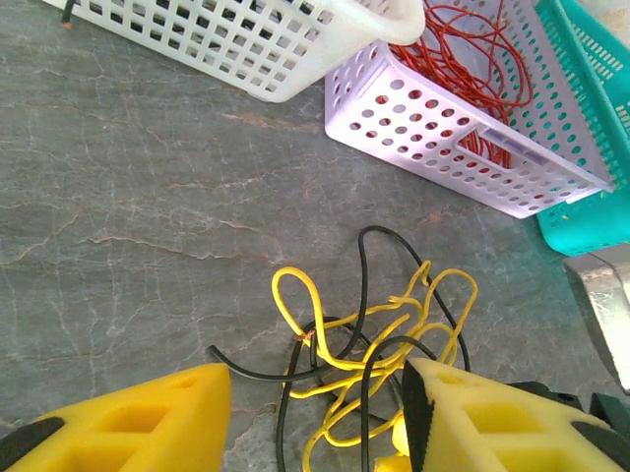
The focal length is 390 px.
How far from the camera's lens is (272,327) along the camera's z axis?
0.21 m

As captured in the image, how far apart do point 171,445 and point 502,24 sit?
577 mm

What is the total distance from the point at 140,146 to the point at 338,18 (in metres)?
0.12

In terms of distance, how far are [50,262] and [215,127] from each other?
0.12m

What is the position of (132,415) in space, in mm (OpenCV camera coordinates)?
(-34, 34, 73)

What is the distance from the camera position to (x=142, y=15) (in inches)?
8.16

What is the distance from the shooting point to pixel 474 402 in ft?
0.23

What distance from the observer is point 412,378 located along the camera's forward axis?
0.08m

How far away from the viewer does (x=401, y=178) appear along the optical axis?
1.043ft

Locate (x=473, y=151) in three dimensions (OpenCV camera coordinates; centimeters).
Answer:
(12.8, -6.6, 30.1)

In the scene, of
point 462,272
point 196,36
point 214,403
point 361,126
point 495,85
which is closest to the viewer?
point 214,403

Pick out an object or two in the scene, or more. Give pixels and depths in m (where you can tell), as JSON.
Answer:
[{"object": "lilac basket", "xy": [443, 134], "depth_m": 0.281}, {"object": "cables", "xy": [363, 339]}]

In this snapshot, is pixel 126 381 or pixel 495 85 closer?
pixel 126 381

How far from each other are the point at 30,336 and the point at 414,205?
0.26 m

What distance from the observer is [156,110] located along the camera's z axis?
0.740ft

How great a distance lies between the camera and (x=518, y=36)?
1.485ft

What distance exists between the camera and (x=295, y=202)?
251 mm

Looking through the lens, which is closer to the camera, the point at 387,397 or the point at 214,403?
the point at 214,403
